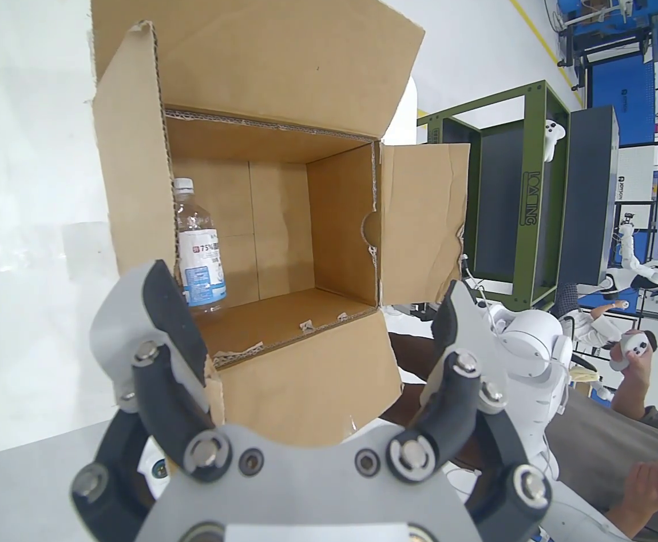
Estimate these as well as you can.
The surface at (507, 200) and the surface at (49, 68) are 137.9 cm apart.
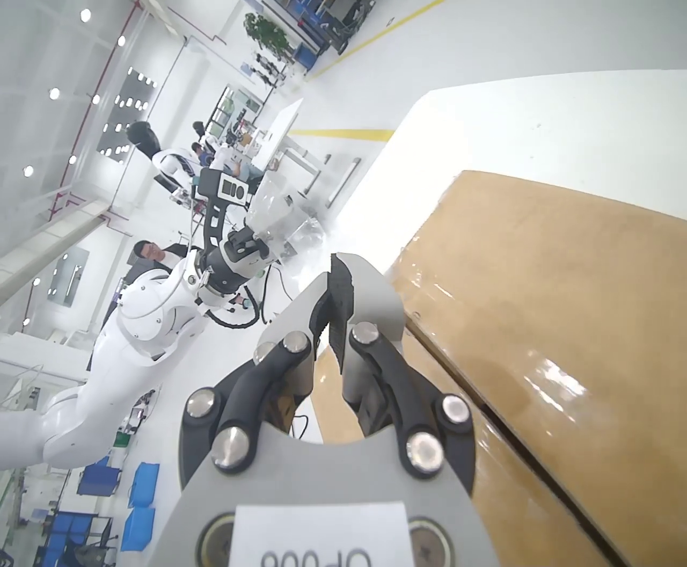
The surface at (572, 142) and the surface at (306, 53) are 615.3 cm apart.
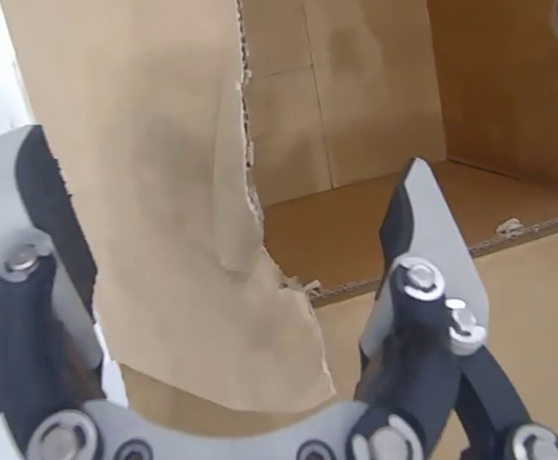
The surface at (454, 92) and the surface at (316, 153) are 12.6 cm apart.
